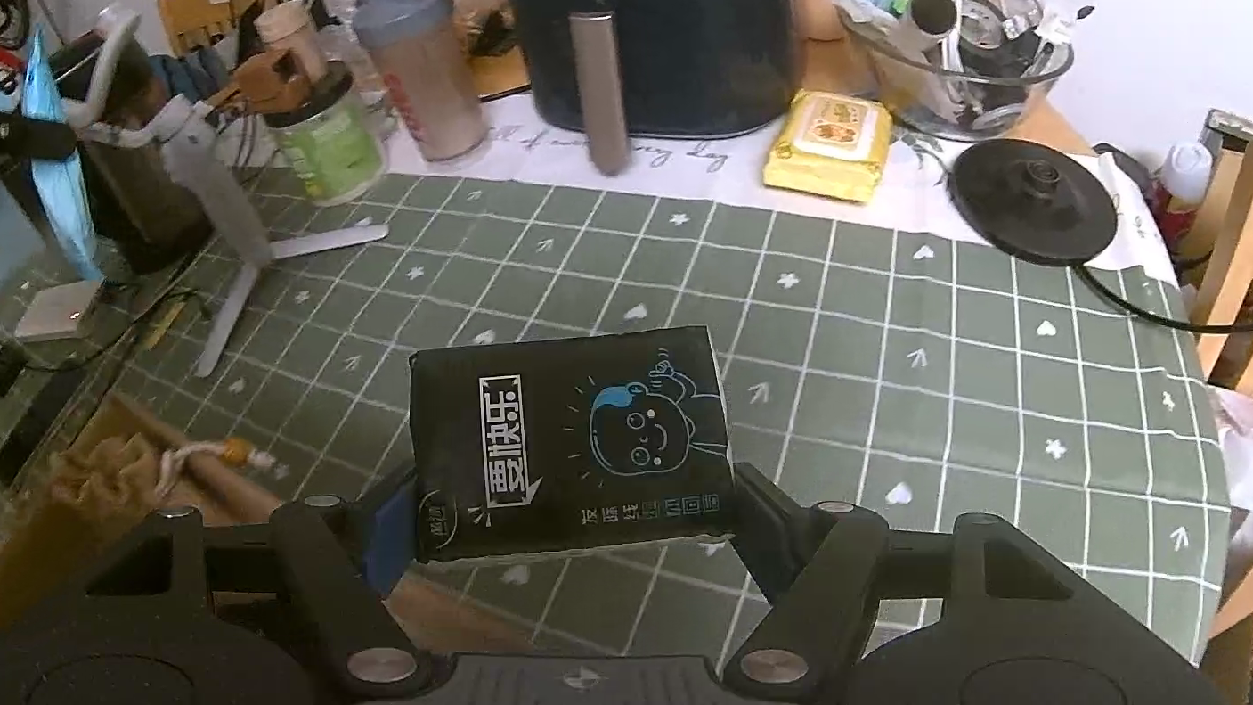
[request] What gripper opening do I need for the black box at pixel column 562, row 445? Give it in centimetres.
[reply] 4.1 centimetres
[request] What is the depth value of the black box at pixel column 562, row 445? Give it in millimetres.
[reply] 124 millimetres
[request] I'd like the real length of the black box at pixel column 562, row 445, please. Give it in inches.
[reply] 2.4 inches
